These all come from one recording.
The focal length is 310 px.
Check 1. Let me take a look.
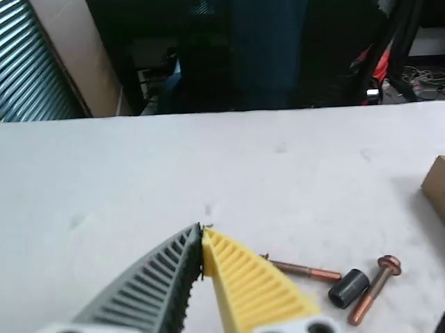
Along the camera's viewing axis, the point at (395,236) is 11 inches out.
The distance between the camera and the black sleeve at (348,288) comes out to 10 inches.
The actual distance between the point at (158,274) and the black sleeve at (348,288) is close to 8 inches.
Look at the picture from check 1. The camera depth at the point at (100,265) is 12 inches.
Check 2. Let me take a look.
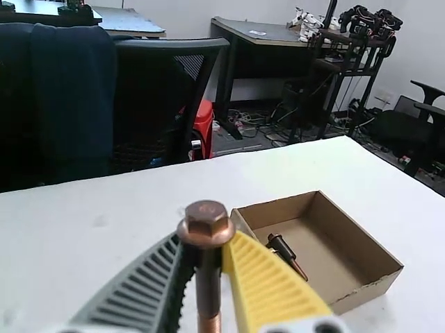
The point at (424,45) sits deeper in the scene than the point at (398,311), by 77 inches.
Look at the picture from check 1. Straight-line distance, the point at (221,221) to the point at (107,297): 9 inches.
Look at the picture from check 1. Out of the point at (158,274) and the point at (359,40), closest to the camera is the point at (158,274).
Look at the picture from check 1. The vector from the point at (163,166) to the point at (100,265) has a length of 5 inches.
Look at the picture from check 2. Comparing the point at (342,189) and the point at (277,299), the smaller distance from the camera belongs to the point at (277,299).
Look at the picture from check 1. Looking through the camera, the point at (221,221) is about 13 inches away.
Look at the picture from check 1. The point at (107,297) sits 3 inches from the camera.
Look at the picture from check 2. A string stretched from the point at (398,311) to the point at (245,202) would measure 12 inches.
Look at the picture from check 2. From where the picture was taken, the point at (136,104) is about 32 inches away.
